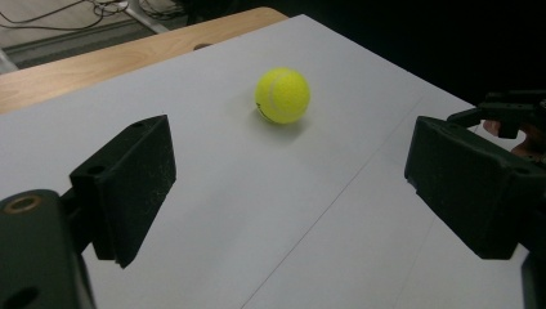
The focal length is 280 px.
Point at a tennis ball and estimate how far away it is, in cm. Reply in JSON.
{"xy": [281, 94], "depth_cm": 30.6}
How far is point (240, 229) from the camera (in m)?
0.247
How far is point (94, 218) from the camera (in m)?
0.067
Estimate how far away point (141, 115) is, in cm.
31.8
